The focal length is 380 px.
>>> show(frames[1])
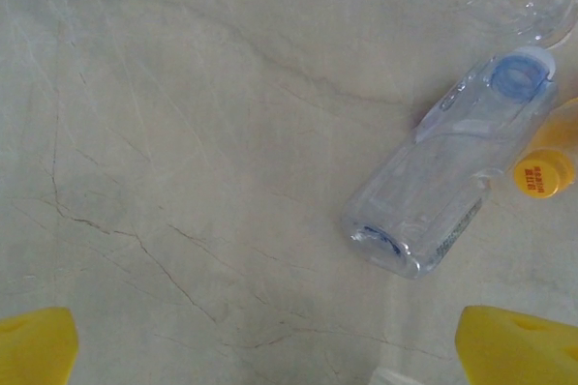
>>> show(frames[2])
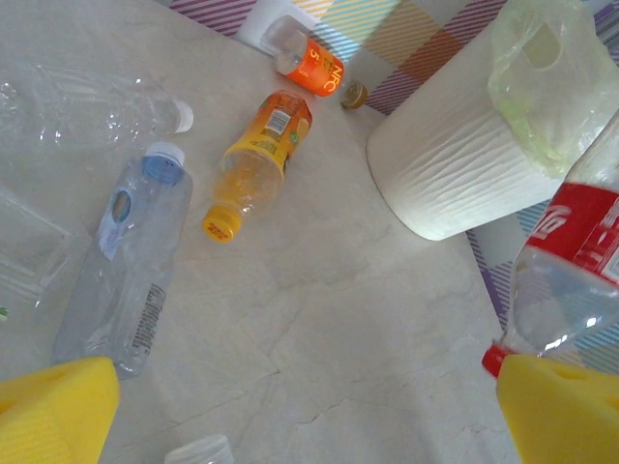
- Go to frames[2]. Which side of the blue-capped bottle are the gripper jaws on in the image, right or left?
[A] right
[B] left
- [A] right
